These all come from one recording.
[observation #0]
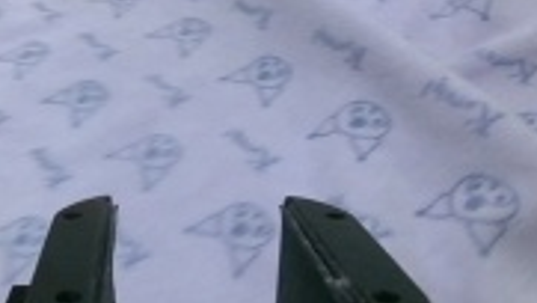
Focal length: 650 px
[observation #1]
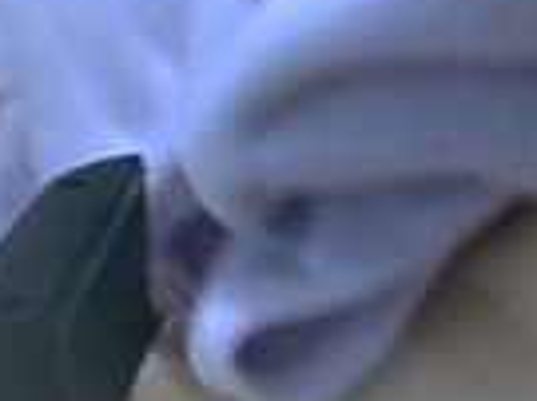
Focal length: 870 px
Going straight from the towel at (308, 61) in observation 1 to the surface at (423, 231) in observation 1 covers 1.9 in.
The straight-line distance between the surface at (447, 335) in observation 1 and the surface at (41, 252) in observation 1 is 5.2 in.
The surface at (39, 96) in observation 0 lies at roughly 11.3 in from the camera.
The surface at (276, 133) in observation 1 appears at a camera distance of 6.7 in.
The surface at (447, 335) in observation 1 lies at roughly 7.7 in from the camera.
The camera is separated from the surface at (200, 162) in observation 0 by 9.8 in.
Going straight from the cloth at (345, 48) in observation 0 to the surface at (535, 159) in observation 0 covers 3.5 in.
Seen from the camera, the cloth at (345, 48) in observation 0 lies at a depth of 11.4 in.
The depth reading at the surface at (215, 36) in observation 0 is 12.0 in.
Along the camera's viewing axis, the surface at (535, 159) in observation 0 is 9.4 in out.
